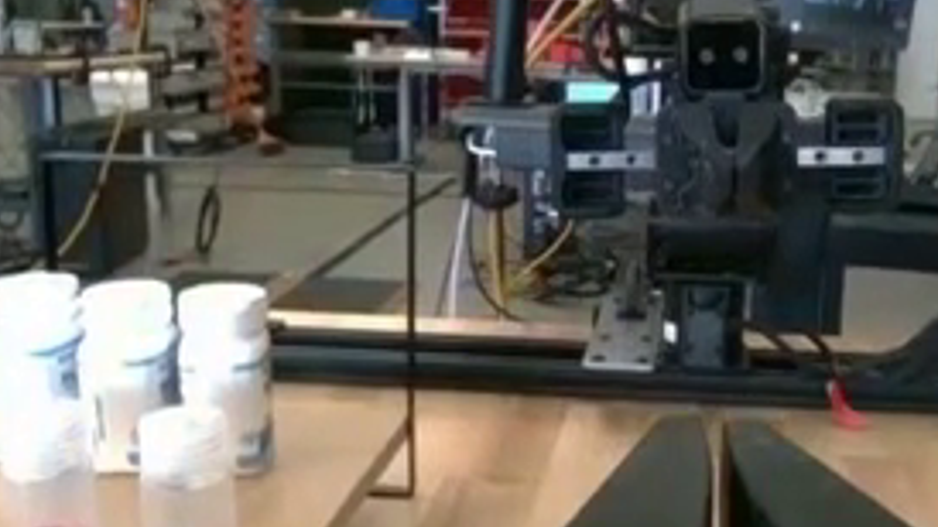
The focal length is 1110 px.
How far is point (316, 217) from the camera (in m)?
3.605
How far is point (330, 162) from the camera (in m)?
4.052
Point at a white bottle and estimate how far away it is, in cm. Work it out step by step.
Location: (131, 367)
Edge pixels: (128, 282), (128, 470)
Span in pixels = 470 - 282 = 188 px
True span ≈ 8.6 cm
Depth = focal length · true span / span in pixels = 1110 · 8.6 / 188 = 50.8 cm
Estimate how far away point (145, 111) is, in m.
3.574
